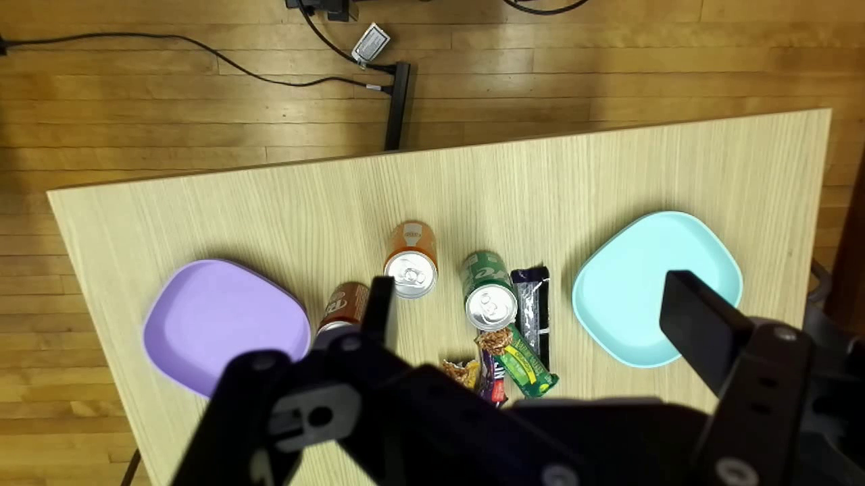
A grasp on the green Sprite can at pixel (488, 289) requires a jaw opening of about 2.0 inches.
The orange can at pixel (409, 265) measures 2.0 inches across.
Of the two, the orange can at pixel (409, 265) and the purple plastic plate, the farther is the purple plastic plate.
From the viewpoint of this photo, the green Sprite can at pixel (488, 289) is 20.1 inches away.
